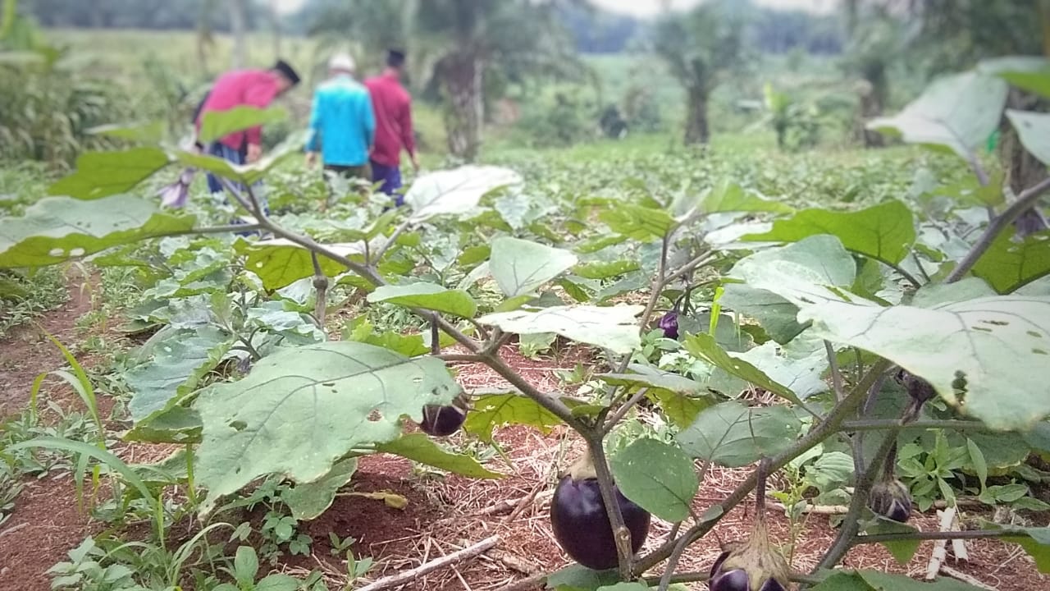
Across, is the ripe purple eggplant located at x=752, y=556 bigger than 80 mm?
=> No
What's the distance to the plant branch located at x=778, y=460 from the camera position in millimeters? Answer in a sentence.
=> From the lens, the plant branch located at x=778, y=460 is about 981 mm away.
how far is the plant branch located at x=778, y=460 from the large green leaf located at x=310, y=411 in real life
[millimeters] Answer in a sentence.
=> The straight-line distance between the large green leaf located at x=310, y=411 and the plant branch located at x=778, y=460 is 450 mm.
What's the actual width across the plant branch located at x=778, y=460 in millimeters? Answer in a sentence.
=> The width across the plant branch located at x=778, y=460 works out to 13 mm.
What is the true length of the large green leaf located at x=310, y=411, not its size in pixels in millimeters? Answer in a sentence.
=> Along its longest axis, the large green leaf located at x=310, y=411 measures 230 mm.
